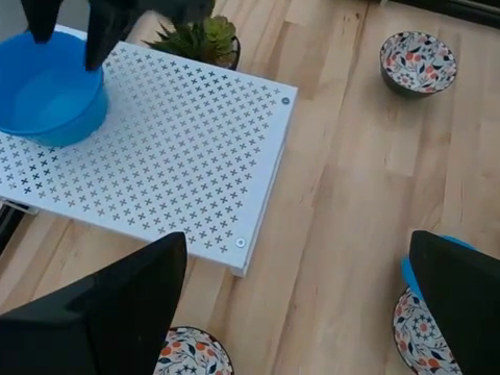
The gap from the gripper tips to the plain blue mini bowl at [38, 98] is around 38.6 cm.
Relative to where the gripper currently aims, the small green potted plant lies 10.7 cm to the left and 9.2 cm up.
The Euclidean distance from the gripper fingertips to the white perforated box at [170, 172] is 27.4 cm.
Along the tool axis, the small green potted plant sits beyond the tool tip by 41.2 cm.
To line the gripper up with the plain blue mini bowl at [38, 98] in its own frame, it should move 26.6 cm to the left and 2.6 cm up.
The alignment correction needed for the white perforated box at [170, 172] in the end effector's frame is 11.8 cm to the left and 4.7 cm down.
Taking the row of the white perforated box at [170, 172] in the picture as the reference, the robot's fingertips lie below it.
